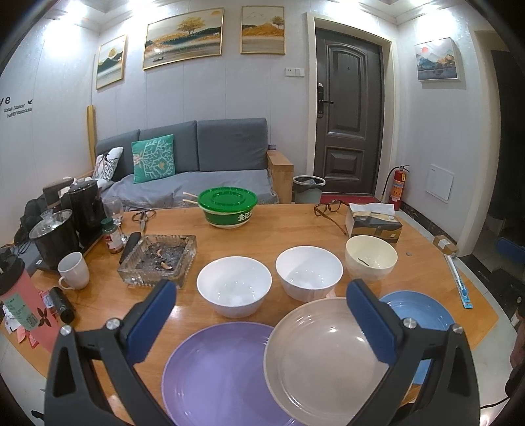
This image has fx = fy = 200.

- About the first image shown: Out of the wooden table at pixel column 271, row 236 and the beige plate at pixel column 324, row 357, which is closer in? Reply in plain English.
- Closer: the beige plate
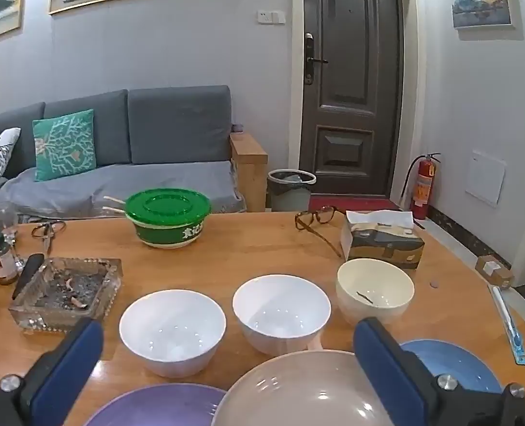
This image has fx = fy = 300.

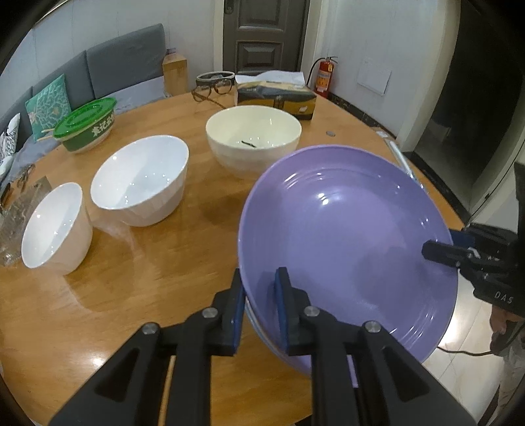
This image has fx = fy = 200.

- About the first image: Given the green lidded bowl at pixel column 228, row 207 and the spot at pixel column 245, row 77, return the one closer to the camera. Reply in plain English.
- Pretty sure it's the green lidded bowl at pixel column 228, row 207.
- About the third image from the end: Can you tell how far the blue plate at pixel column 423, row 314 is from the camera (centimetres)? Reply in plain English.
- That's 26.0 cm.
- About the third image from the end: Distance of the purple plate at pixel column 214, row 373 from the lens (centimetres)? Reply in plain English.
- The camera is 20.9 cm from the purple plate at pixel column 214, row 373.
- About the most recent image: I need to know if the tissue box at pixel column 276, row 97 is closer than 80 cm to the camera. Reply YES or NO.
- YES
